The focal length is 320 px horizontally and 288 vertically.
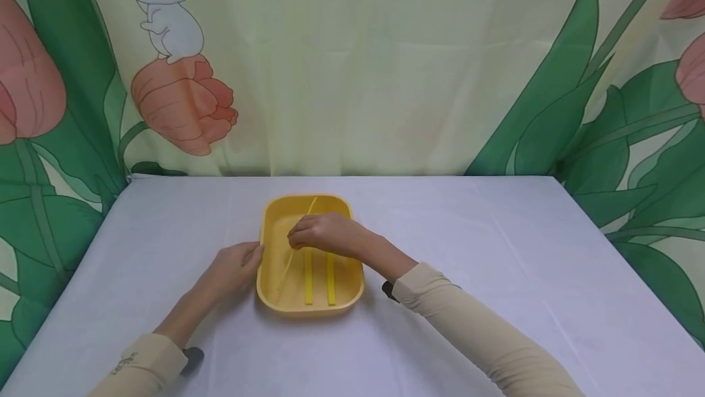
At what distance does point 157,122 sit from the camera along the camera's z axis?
1.913 feet

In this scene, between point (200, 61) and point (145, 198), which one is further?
point (145, 198)

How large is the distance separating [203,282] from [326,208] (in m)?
0.25

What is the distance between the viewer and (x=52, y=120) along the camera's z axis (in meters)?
0.47

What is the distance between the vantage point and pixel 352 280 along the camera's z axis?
0.56 m

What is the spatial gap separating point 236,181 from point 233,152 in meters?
0.08

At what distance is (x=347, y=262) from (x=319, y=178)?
0.872ft

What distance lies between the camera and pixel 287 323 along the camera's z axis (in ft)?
1.65

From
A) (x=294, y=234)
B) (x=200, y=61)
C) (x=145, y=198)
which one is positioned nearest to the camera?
(x=294, y=234)

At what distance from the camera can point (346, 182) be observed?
75.4 centimetres

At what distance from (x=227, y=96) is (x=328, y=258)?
40.7 cm

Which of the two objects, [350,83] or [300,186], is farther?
[300,186]

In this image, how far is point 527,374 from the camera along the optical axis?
33.1 cm

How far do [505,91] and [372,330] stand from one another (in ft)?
1.79

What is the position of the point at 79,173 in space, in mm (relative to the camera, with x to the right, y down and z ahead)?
(-513, -51, 542)

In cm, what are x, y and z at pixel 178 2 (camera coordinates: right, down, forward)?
(-28.1, -35.0, 46.6)

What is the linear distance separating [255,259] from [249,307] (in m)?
0.09

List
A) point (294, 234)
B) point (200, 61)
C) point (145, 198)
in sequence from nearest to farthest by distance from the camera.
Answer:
point (294, 234), point (200, 61), point (145, 198)

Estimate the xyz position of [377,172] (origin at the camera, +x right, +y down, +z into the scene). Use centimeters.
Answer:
(6.1, -7.1, 79.5)

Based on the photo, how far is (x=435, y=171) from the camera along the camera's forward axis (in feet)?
2.65

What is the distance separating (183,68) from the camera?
0.54 m

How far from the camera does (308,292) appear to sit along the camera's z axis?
537mm
